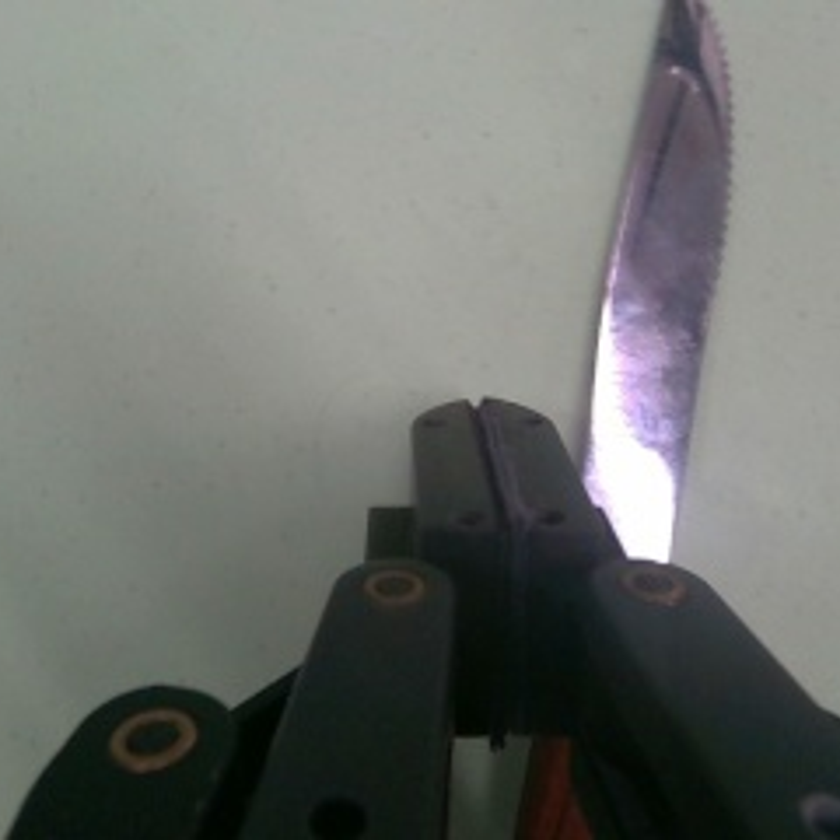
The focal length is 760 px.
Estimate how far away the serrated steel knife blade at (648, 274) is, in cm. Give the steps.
Real span ≈ 1.7 cm
Edge pixels: (606, 267), (716, 286)
Span in the image = √((716 − 606)² + (286 − 267)²) = 112 px
Depth = focal length × real span ÷ span in the image = 760 × 1.7 ÷ 112 = 11.5 cm
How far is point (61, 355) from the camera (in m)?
0.120
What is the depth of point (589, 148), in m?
0.118
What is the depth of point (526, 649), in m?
0.079
